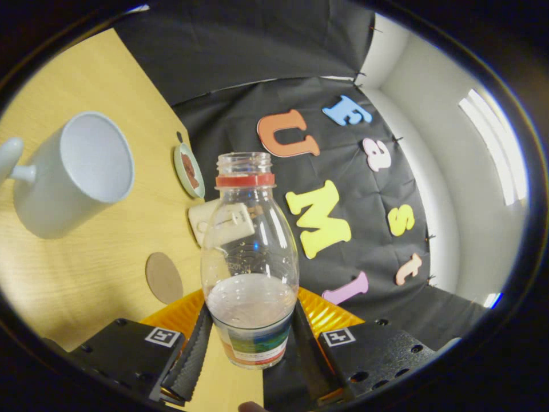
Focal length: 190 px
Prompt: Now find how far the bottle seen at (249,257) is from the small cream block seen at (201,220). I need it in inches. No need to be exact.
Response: about 16 in

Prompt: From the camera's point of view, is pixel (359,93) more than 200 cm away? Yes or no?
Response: no

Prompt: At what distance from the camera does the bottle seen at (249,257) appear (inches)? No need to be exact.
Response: about 4 in

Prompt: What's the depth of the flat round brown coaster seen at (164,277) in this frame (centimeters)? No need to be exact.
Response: about 28 cm

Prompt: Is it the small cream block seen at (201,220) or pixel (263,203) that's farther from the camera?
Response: the small cream block seen at (201,220)

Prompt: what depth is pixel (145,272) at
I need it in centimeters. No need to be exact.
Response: about 23 cm

